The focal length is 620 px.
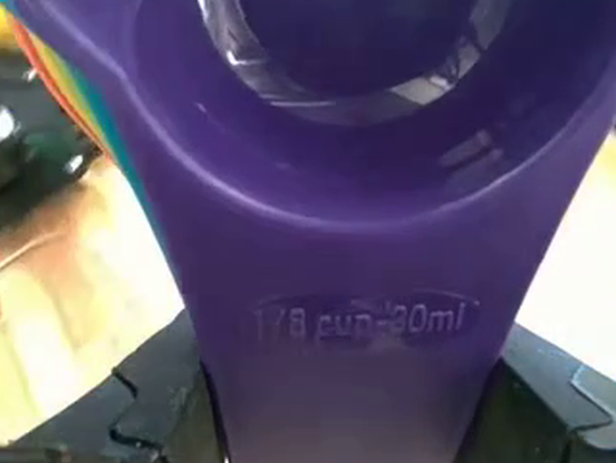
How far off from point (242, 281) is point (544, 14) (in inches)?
1.64

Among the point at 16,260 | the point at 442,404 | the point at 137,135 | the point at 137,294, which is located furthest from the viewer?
the point at 16,260

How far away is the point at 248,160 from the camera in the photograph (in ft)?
0.21

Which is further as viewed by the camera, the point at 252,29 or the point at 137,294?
the point at 137,294

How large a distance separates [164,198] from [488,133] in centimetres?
3.5

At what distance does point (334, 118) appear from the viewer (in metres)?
0.07

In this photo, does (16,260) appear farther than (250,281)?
Yes

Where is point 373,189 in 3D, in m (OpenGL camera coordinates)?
(0.007, 0.005, -0.067)

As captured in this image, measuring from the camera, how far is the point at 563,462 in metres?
0.06

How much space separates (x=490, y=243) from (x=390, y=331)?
16 mm

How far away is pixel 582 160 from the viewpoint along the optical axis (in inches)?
2.50

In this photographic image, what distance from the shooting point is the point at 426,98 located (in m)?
0.07

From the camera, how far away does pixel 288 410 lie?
0.09 meters

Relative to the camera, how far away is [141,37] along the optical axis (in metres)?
0.06

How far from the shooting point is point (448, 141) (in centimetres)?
6.8

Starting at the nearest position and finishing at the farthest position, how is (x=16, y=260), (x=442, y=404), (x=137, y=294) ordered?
(x=442, y=404) < (x=137, y=294) < (x=16, y=260)

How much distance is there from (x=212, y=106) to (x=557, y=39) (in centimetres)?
3.5

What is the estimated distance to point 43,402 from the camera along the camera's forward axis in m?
0.40

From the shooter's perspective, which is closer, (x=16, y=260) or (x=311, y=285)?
(x=311, y=285)

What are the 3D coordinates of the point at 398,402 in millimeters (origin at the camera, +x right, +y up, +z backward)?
(12, -23, -84)

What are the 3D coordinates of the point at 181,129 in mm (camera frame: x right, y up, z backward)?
(-13, 10, -61)

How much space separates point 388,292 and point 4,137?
428mm

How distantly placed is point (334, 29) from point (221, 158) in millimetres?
19
